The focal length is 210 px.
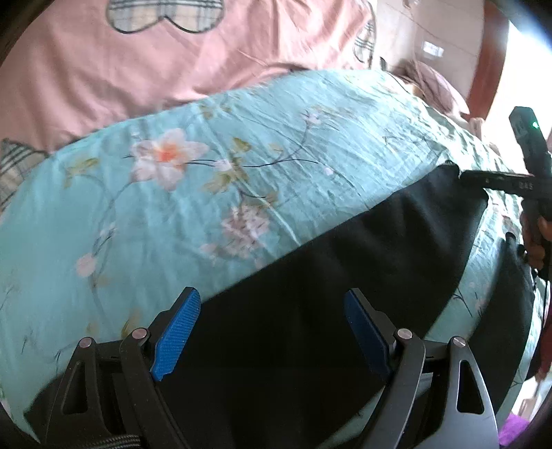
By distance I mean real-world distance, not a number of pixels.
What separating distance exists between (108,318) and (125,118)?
1.020 ft

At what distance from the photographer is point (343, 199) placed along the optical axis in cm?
20.3

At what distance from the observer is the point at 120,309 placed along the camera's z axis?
147 millimetres

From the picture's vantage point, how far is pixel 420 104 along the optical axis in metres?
0.38

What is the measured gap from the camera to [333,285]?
153 millimetres

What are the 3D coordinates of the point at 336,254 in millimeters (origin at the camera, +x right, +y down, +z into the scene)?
(52, 17, 164)

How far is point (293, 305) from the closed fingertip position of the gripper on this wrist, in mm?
30

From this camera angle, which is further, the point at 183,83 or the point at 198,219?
the point at 183,83

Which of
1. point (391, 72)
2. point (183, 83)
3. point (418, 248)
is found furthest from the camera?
point (391, 72)

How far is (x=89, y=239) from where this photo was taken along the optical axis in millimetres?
178

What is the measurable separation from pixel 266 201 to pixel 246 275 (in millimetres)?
76

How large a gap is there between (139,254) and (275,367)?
159mm

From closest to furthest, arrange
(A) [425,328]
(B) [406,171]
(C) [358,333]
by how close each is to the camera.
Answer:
(C) [358,333] < (A) [425,328] < (B) [406,171]

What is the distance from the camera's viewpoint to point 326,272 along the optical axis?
0.16 meters

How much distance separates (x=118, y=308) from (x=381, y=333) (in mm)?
199

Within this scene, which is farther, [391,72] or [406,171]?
[391,72]

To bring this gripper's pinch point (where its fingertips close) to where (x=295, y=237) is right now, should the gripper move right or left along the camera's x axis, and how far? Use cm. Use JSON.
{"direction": "right", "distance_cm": 2.1}

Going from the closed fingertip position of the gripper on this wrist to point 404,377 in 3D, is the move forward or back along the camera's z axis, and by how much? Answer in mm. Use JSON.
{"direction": "back", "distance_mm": 84}

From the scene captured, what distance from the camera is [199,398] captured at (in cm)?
11.4

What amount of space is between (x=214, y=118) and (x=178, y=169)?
0.350 feet

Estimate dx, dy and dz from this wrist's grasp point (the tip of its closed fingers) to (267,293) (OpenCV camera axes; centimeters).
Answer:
(-0.3, 1.0, 2.2)

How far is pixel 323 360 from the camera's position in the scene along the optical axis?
5.06 inches

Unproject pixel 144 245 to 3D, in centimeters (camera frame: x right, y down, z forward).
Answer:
(-12.6, 1.3, 18.4)

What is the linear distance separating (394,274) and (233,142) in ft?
0.77

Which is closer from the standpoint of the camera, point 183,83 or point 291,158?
point 291,158

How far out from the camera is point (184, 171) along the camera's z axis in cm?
23.3

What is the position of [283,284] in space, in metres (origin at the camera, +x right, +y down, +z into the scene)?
(0.009, 0.039, 0.155)
